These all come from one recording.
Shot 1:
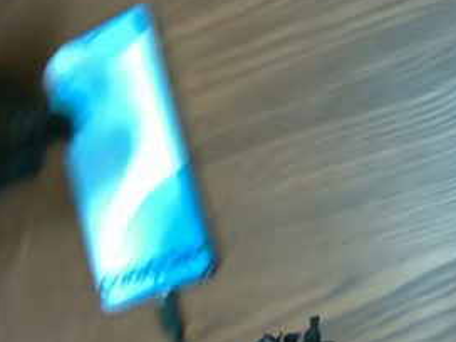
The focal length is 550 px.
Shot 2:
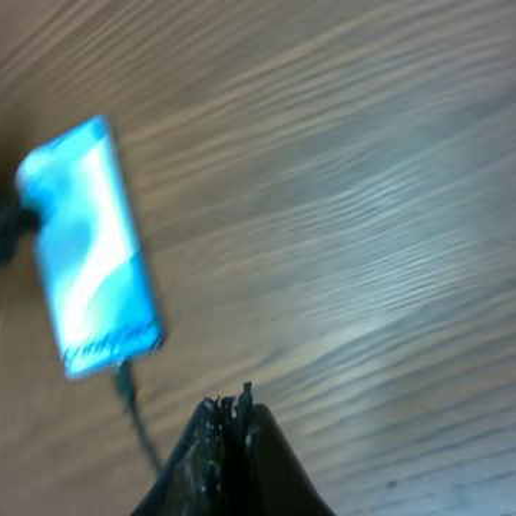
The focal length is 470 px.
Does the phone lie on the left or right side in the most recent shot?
left
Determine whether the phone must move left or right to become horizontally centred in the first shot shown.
right
